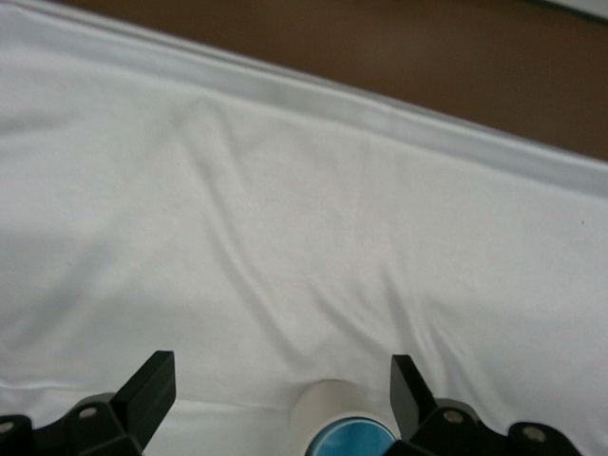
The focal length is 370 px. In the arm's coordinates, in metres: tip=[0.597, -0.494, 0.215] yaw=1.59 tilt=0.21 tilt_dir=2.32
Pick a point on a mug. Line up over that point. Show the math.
Mug: pixel (328, 404)
Where the gripper would land: (265, 303)
Offset right in the picture ≈ 0.053 m
Offset up in the picture ≈ -0.085 m
Picture right, in the arm's axes = (cos(yaw), sin(yaw)) = (cos(1.59), sin(1.59)) = (-0.019, 1.000)
Picture up, in the arm's axes = (-sin(yaw), cos(yaw)) = (-1.000, -0.019)
Move = offset right × picture right + offset up × picture up = 0.053 × (-0.019, 1.000) + (-0.085) × (-1.000, -0.019) = (0.084, 0.055) m
Target = tip + move = (0.597, -0.494) + (0.084, 0.055) = (0.681, -0.439) m
Length of the move = √(0.084² + 0.055²) = 0.100 m
Already lined up (within 0.02 m)? 0.100 ≥ 0.02, so no
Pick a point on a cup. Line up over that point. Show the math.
Cup: pixel (353, 442)
Where the gripper would land: (265, 303)
Offset right in the picture ≈ 0.066 m
Offset up in the picture ≈ -0.102 m
Picture right, in the arm's axes = (cos(yaw), sin(yaw)) = (cos(1.59), sin(1.59)) = (-0.019, 1.000)
Picture up, in the arm's axes = (-sin(yaw), cos(yaw)) = (-1.000, -0.019)
Move = offset right × picture right + offset up × picture up = 0.066 × (-0.019, 1.000) + (-0.102) × (-1.000, -0.019) = (0.101, 0.068) m
Target = tip + move = (0.597, -0.494) + (0.101, 0.068) = (0.698, -0.426) m
Length of the move = √(0.101² + 0.068²) = 0.122 m
Already lined up (within 0.02 m)? 0.122 ≥ 0.02, so no
